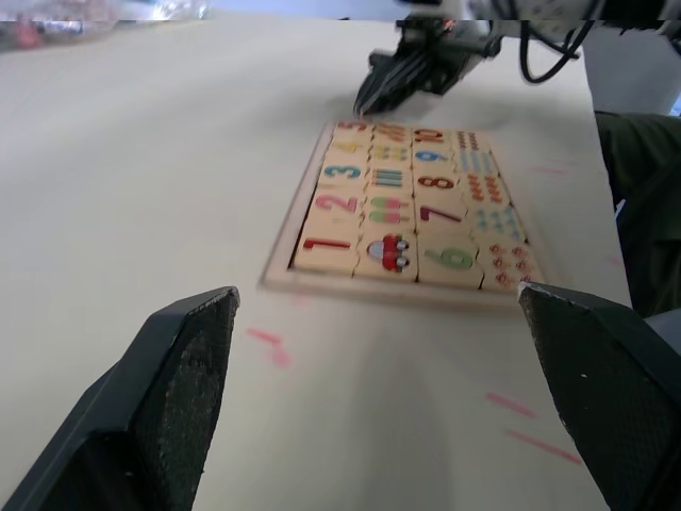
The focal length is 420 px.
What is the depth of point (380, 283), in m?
0.18
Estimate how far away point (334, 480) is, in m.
0.12
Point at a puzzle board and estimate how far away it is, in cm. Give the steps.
Location: (402, 215)
Endpoints: (294, 202), (522, 225)
Size in the image = √((522 - 294)² + (225 - 202)²) = 229 px
Actual size ≈ 12.3 cm
Distance = focal length · actual size / size in the image = 420 · 12.3 / 229 = 22.6 cm
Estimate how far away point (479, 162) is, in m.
0.28
